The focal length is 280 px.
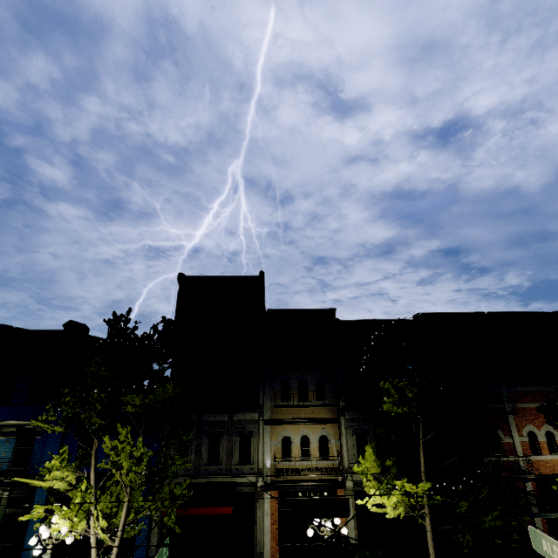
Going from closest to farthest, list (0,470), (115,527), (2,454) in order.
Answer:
(115,527), (0,470), (2,454)

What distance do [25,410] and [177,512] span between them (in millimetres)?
9911

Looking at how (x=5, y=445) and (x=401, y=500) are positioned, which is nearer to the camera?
(x=401, y=500)

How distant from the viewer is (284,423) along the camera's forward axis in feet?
49.3

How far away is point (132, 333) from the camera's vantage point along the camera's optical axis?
40.2 feet

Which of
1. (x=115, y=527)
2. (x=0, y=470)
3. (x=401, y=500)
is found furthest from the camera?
(x=0, y=470)

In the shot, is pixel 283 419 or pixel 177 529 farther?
pixel 283 419

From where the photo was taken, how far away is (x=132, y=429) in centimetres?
1470

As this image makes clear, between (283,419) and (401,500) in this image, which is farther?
(283,419)

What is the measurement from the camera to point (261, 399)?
15227mm

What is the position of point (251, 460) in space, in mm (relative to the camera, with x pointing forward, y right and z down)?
(14383, -1416, 9371)

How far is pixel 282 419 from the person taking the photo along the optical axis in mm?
14938

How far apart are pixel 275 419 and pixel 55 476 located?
9.27 m

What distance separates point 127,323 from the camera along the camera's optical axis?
40.1 feet

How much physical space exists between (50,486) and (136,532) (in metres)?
3.71

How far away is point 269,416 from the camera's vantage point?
591 inches

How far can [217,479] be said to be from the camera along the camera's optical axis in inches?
542

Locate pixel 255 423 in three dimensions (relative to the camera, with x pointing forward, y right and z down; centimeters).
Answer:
(1485, -123, 768)

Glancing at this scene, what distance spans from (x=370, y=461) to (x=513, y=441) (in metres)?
9.21

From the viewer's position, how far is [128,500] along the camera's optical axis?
1093 centimetres

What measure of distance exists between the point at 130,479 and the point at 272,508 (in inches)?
279

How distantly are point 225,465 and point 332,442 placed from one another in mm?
5656

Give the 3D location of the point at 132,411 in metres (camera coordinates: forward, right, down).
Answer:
(11.40, -6.00, 5.43)
